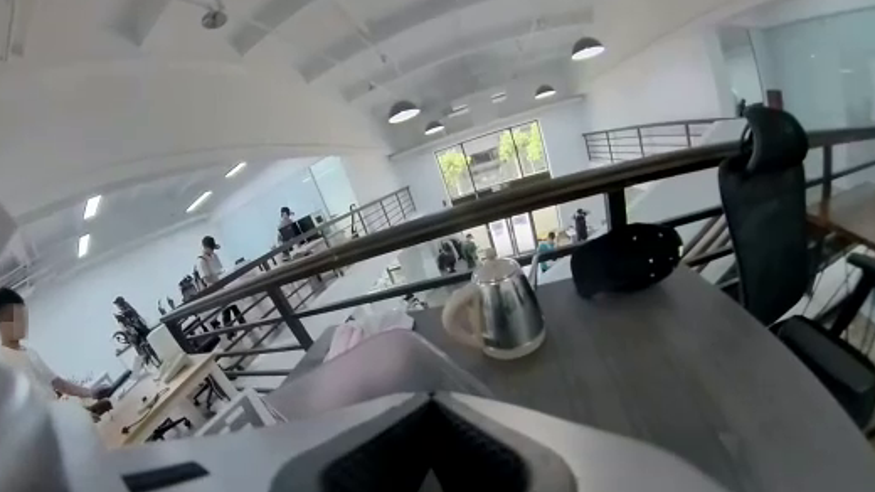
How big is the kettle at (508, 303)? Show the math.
Real size ~ 18.3 cm
Edge pixels: (473, 347), (527, 280)
Apparent size = sqrt((527 - 473)**2 + (347 - 280)**2) = 86 px
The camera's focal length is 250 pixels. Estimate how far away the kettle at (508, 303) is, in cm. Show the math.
Distance = focal length * real size / apparent size = 250 * 18.3 / 86 = 53.2 cm
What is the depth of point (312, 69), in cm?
344.0
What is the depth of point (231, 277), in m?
2.154
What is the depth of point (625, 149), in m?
4.685
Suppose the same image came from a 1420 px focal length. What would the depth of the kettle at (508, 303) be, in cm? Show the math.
Distance = focal length * real size / apparent size = 1420 * 18.3 / 86 = 302.2 cm
